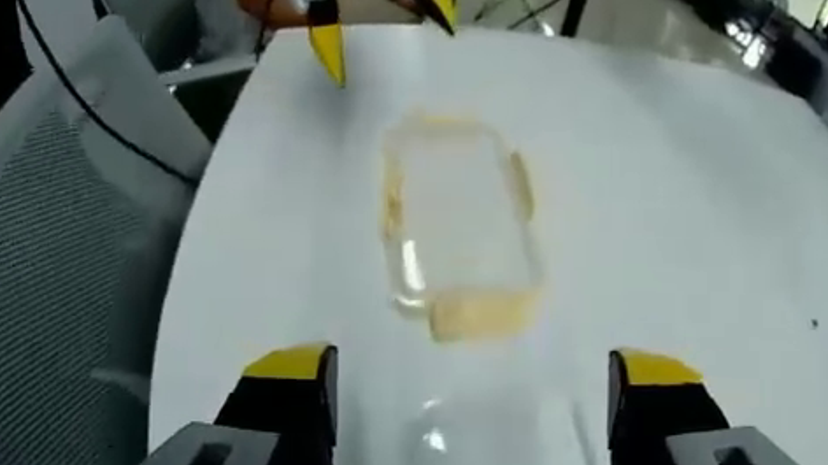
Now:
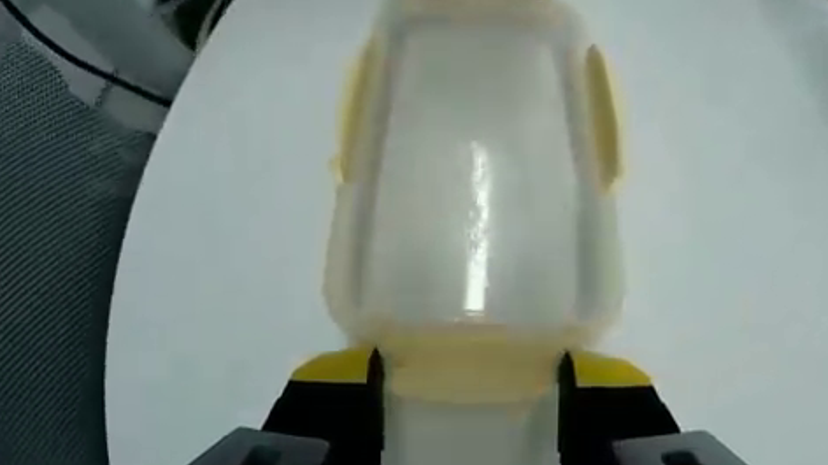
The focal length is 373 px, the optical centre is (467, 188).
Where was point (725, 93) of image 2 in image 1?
[587, 153]
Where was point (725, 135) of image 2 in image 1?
[588, 179]
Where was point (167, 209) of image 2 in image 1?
[210, 254]
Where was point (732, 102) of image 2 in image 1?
[593, 158]
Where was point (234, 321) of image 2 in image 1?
[283, 322]
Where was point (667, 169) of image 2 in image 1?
[549, 203]
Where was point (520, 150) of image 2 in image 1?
[458, 201]
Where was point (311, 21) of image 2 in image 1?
[303, 126]
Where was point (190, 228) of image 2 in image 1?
[235, 265]
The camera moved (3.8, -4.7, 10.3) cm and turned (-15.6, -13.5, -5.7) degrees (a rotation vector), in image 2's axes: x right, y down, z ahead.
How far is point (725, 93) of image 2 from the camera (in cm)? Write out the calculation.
Match in image 1: (587, 153)
Lens distortion: too large to triangulate
Depth ≈ 19.0 cm
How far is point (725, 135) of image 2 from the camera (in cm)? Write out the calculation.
Match in image 1: (588, 179)
Lens distortion: too large to triangulate
Depth ≈ 17.6 cm
